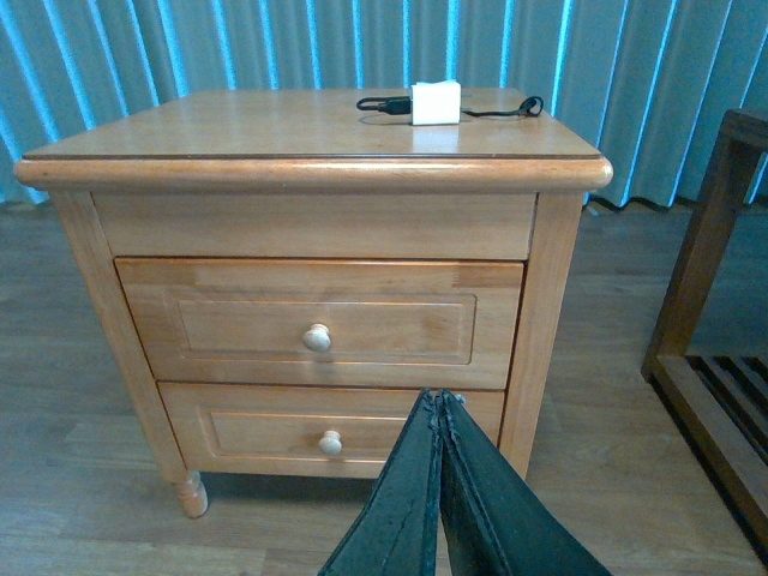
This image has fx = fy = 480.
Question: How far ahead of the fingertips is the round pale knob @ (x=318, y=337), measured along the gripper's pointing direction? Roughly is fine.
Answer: 29cm

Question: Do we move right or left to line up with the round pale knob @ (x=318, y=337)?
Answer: left

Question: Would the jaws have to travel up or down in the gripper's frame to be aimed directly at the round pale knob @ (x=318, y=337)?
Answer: down

